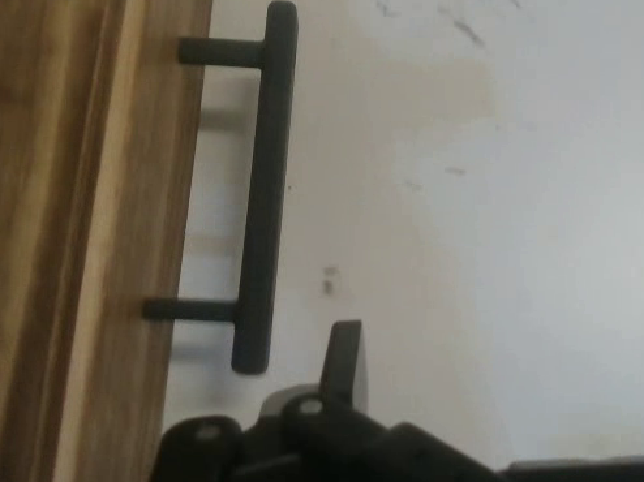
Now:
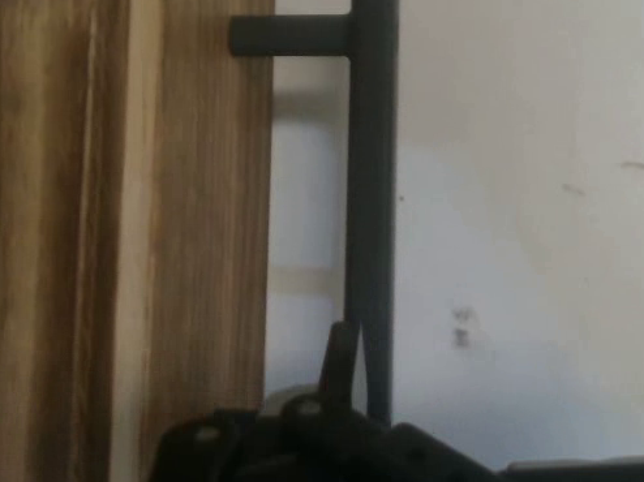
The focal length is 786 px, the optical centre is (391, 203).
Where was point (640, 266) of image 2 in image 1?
[456, 240]
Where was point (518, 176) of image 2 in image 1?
[375, 176]
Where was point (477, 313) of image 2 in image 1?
[340, 270]
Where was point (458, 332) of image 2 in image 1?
[326, 283]
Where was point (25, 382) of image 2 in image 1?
[38, 221]
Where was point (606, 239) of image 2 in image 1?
[434, 221]
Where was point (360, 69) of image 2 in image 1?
[269, 76]
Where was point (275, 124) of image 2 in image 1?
[200, 127]
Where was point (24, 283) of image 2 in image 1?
[44, 159]
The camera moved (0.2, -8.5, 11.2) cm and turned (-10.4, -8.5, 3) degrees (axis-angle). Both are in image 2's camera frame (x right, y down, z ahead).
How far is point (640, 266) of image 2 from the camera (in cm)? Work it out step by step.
Same point in image 1: (456, 240)
Lens distortion: small
Without the rotation = (456, 240) rotated by (10.4, 8.5, -3) degrees = (575, 89)
Parallax in y = 89 - 266 = -177 px
Pixels from centre = 89 - 203 = -114 px
Depth = (focal length × move down - pixels from centre × move ahead) / parallax = (786 × (-8.5) - (-114) × 11.2) / (-177) = (-6681 - (-1276.8)) / (-177) = -5404.2 / (-177) = 30.5 cm
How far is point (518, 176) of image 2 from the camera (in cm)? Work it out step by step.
Same point in image 1: (375, 176)
Lens distortion: small
Without the rotation = (375, 176) rotated by (10.4, 8.5, -3) degrees = (488, 27)
Parallax in y = 27 - 176 = -149 px
Pixels from centre = 27 - 203 = -176 px
Depth = (focal length × move down - pixels from centre × move ahead) / parallax = (786 × (-8.5) - (-176) × 11.2) / (-149) = (-6681 - (-1971.2)) / (-149) = -4709.8 / (-149) = 31.6 cm
